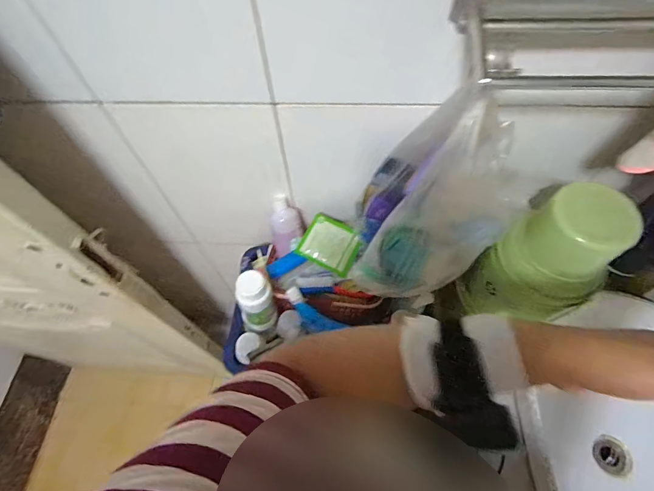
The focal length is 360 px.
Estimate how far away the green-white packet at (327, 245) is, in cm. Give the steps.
Opposite edges: (305, 231), (356, 258)
Physical size ≈ 10.6 cm
Size in pixels = √((356 - 305)² + (258 - 231)²) = 58 px
Distance from the camera = focal length × physical size / size in pixels = 360 × 10.6 / 58 = 65.8 cm
